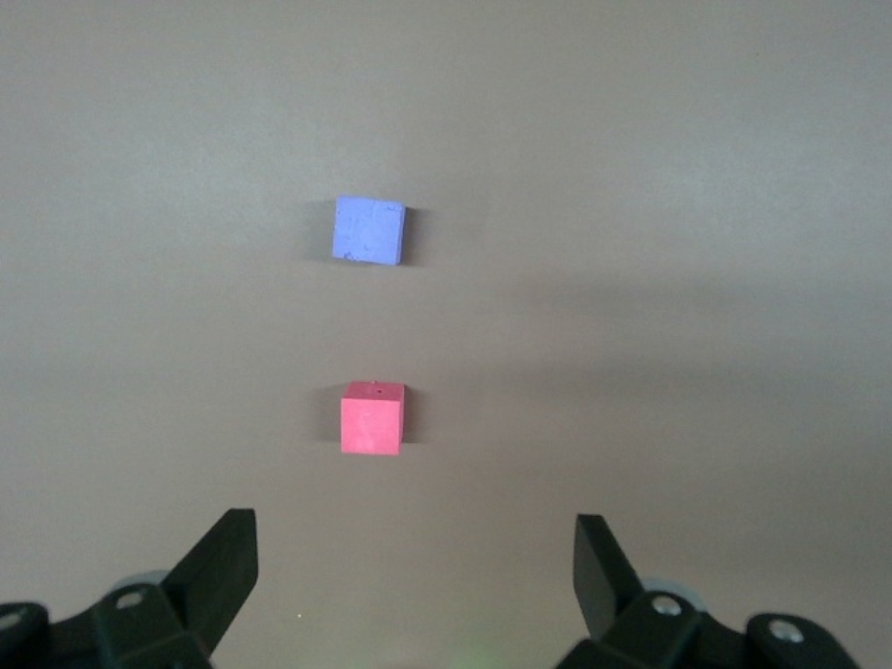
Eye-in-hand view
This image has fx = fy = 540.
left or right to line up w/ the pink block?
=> left
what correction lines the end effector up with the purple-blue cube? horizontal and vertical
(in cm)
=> left by 6.9cm / up by 14.2cm
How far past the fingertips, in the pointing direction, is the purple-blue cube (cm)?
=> roughly 36.0cm
